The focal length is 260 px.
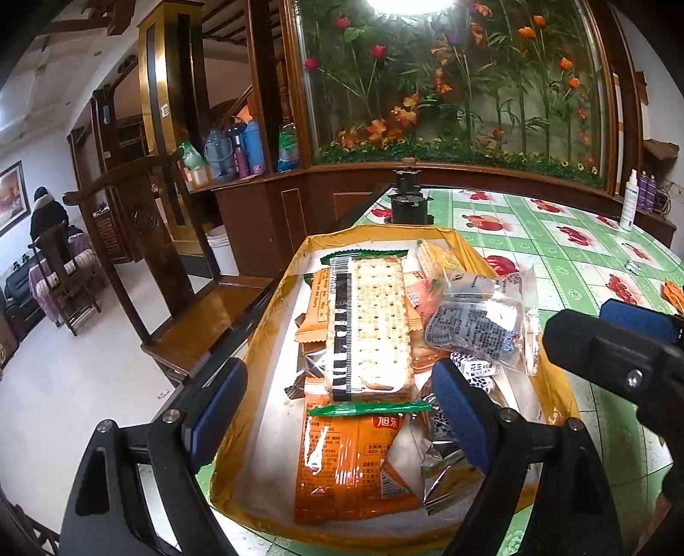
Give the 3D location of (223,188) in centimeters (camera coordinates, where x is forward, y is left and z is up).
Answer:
(142.3, 71.4, 60.9)

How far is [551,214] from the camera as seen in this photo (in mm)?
451

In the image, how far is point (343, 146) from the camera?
1.305 meters

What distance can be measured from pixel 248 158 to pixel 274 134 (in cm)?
22.5

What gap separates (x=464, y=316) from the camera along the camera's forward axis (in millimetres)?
155

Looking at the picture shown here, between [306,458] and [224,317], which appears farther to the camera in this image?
[224,317]

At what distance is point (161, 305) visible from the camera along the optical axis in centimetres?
173.5

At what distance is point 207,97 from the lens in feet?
4.974

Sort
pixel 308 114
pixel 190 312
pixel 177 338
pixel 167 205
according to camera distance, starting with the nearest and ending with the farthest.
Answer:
1. pixel 177 338
2. pixel 190 312
3. pixel 308 114
4. pixel 167 205

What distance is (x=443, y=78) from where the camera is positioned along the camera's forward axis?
92.0 centimetres

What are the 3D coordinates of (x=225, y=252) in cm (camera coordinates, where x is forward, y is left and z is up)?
(182.3, 85.8, 25.8)

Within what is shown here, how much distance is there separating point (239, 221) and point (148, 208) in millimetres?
928

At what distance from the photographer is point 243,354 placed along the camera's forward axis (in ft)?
0.600

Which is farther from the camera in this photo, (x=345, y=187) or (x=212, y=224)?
(x=212, y=224)

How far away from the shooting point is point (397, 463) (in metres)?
0.124

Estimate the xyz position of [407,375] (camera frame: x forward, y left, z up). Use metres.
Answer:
(0.127, -0.035, -0.045)

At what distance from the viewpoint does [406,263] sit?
0.305 metres

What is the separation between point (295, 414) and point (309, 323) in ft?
0.211

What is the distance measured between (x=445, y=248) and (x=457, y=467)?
247 millimetres

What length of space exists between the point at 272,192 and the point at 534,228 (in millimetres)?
1302

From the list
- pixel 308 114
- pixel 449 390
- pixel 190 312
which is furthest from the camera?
pixel 308 114

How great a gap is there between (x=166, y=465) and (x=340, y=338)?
10.9 cm

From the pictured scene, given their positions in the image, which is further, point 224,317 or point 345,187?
point 345,187
